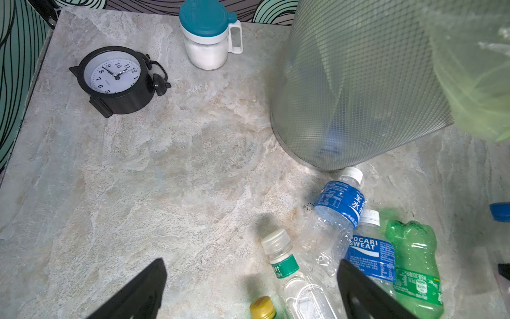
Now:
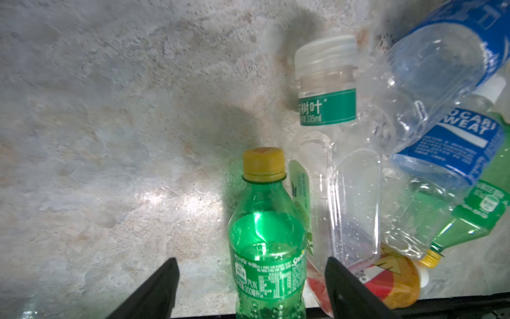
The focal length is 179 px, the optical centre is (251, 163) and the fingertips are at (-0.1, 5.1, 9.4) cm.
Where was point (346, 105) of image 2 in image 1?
[290, 265]
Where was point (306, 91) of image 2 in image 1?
[272, 260]
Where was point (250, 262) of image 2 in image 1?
out of view
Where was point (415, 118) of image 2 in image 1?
[324, 260]
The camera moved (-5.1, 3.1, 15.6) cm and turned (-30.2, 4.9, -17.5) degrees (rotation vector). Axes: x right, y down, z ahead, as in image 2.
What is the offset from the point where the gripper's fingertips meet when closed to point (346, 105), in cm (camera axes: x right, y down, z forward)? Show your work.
Same point in image 1: (290, 265)
Lens distortion: small
Without the rotation = (290, 265) rotated by (30.2, -4.9, 17.5) degrees = (255, 166)
Disparity in x = 255 − 346 = -91 px
Pixels from centre = 255 − 251 = 4 px
Depth = (focal length × move right − pixels from centre × move ahead) ÷ disparity = (179 × (-5.1) − 4 × 15.6) ÷ (-91) = (-912.9 − 62.4) ÷ (-91) = -975.3 ÷ (-91) = 10.7 cm
Right of the camera ≈ 5.7 cm
Down from the camera ≈ -3.2 cm
Offset = (right, down, depth) − fingertips = (5.7, -3.2, 10.7) − (-0.1, 5.1, 9.4) = (5.8, -8.3, 1.3) cm
Between the fingers? no
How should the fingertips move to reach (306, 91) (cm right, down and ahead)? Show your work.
Same point in image 1: (272, 260)
Lens distortion: small, but non-square pixels can throw off triangulation
Estimated depth ≈ 12.1 cm
Right of the camera ≈ 3.7 cm
Down from the camera ≈ -4.6 cm
Offset = (right, down, depth) − fingertips = (3.7, -4.6, 12.1) − (-0.1, 5.1, 9.4) = (3.8, -9.7, 2.7) cm
Between the fingers? no
